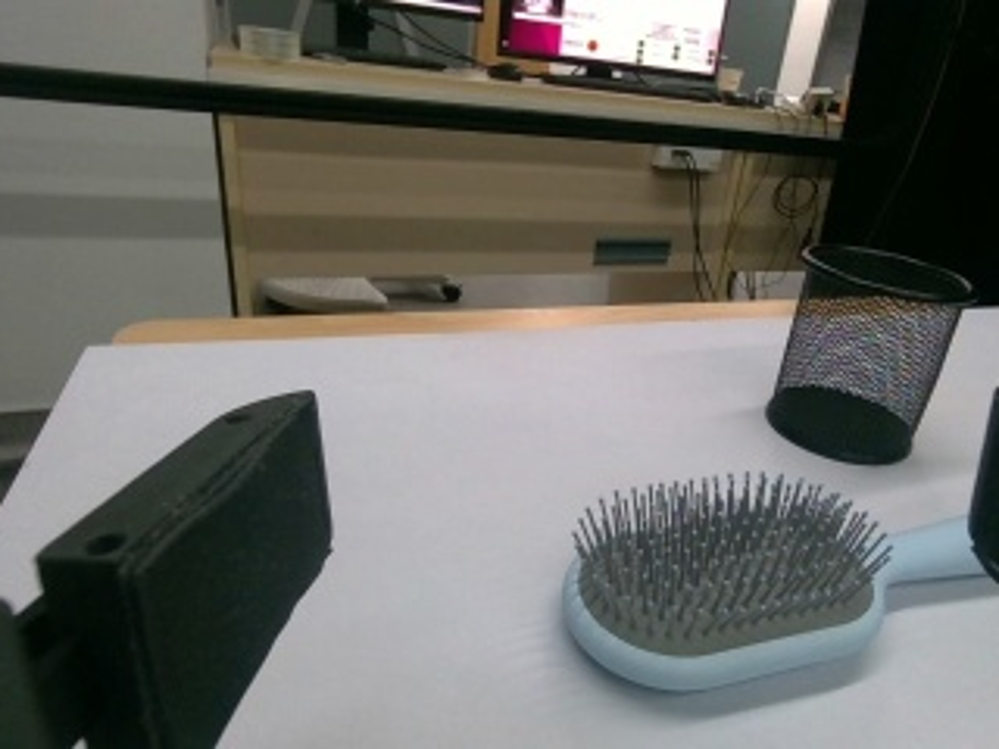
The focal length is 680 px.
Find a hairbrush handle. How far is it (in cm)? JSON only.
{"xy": [935, 547], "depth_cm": 27.9}
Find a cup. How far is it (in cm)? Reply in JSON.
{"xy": [878, 307], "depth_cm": 32.7}
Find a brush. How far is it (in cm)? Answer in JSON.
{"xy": [728, 578], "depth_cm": 22.2}
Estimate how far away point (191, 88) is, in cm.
92.8
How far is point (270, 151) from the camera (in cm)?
128.2
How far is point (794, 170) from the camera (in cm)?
174.7
